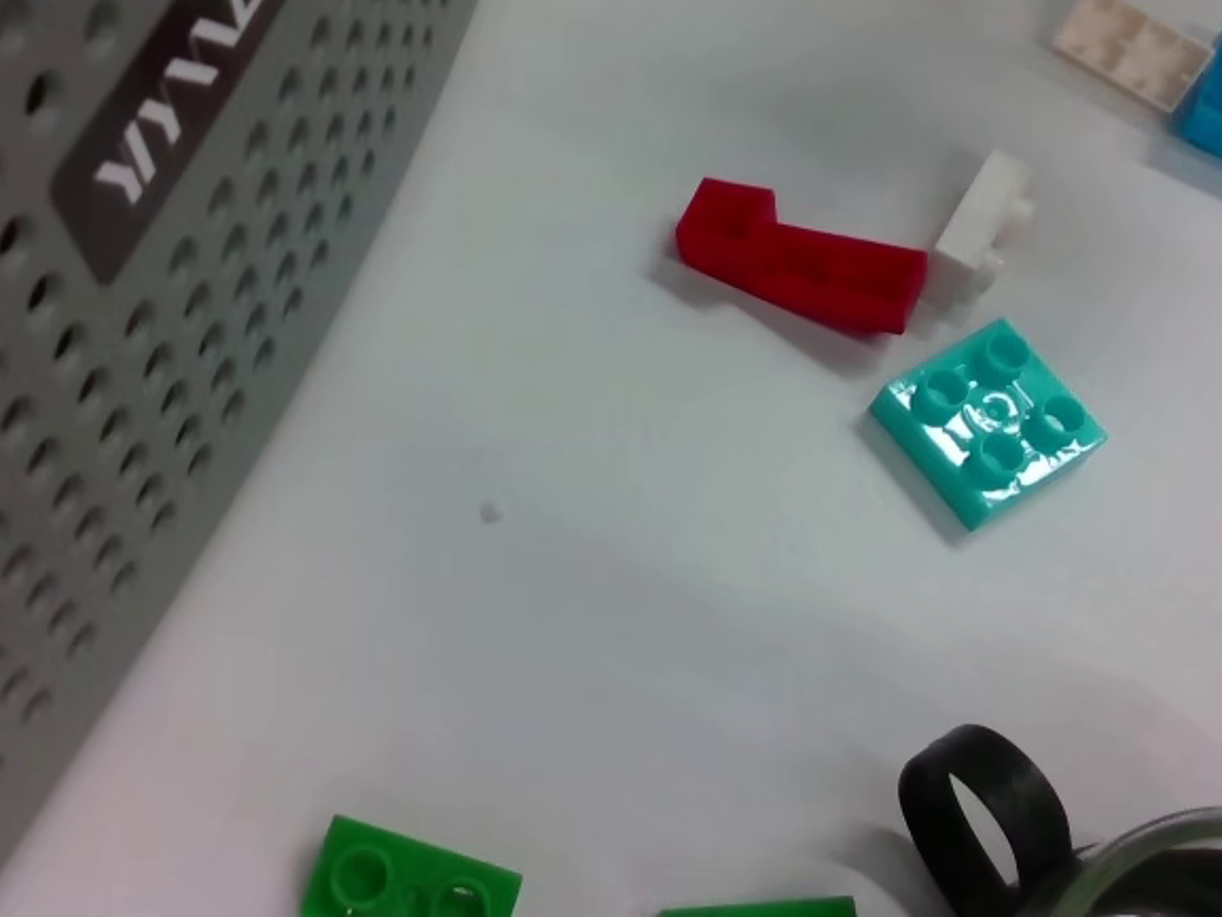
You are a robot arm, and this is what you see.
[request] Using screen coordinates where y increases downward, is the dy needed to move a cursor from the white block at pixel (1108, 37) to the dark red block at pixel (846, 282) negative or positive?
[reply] positive
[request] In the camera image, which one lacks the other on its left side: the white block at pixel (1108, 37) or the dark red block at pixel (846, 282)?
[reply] the dark red block
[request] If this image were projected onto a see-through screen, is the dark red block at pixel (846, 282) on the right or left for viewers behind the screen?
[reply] left
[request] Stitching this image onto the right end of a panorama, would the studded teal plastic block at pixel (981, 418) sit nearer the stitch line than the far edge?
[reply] no
